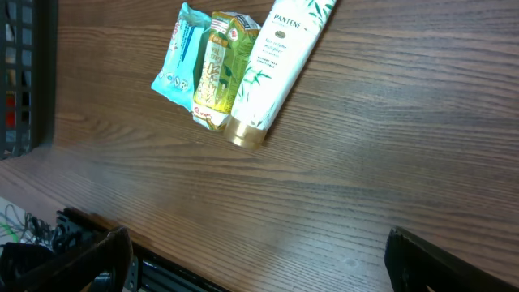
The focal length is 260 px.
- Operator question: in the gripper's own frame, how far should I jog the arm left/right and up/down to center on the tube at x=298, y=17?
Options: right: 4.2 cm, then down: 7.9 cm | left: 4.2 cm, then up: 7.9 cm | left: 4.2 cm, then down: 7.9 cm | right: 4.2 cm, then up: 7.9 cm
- right: 4.2 cm, then up: 7.9 cm
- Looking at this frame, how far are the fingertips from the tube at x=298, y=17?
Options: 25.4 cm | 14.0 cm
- 25.4 cm
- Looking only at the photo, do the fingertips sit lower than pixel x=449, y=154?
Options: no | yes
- yes
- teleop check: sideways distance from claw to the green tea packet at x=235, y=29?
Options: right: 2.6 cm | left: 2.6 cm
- left: 2.6 cm
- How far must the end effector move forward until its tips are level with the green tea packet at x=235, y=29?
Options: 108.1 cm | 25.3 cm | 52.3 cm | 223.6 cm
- 25.3 cm
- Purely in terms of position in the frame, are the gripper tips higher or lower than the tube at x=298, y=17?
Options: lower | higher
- lower
